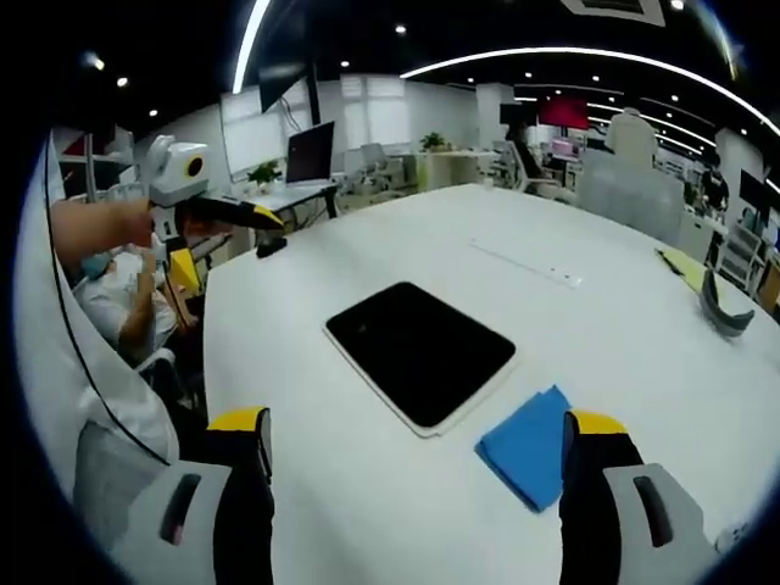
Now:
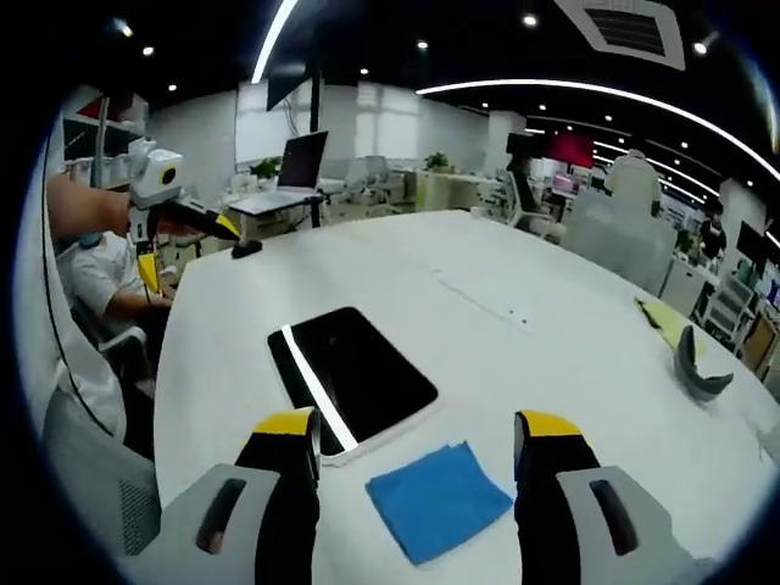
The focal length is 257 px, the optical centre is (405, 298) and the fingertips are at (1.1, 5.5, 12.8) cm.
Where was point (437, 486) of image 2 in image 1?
[540, 431]
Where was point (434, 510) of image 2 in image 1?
[542, 454]
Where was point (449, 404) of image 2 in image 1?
[528, 356]
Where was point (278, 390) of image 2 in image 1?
[352, 373]
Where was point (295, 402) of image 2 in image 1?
[376, 381]
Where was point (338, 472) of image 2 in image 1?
[440, 441]
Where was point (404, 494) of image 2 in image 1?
[511, 446]
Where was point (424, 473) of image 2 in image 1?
[524, 421]
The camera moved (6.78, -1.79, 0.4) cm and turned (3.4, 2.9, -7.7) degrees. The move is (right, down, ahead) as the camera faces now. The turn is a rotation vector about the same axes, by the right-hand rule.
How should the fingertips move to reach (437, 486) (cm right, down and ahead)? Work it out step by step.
Match in image 1: (540, 431)
Lens distortion: too large to triangulate
Estimated depth ≈ 18.5 cm
Right of the camera ≈ 2.8 cm
Down from the camera ≈ 16.9 cm
Offset = (right, down, depth) − fingertips = (2.8, 16.9, 18.5) − (1.1, 5.5, 12.8) = (1.7, 11.4, 5.7) cm
Would closing now pinch that exact spot? no
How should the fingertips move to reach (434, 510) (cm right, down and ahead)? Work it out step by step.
Match in image 1: (542, 454)
Lens distortion: too large to triangulate
Estimated depth ≈ 16.5 cm
Right of the camera ≈ 2.5 cm
Down from the camera ≈ 18.3 cm
Offset = (right, down, depth) − fingertips = (2.5, 18.3, 16.5) − (1.1, 5.5, 12.8) = (1.4, 12.8, 3.7) cm
Would closing now pinch that exact spot? no
